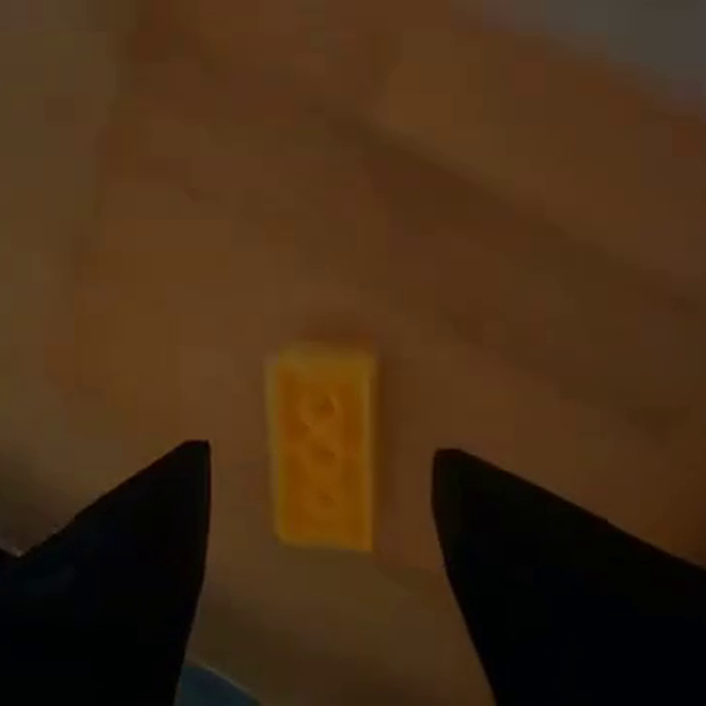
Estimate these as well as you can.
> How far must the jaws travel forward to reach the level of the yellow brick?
The yellow brick is 8.5 cm ahead.
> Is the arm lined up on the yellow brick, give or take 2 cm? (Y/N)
N
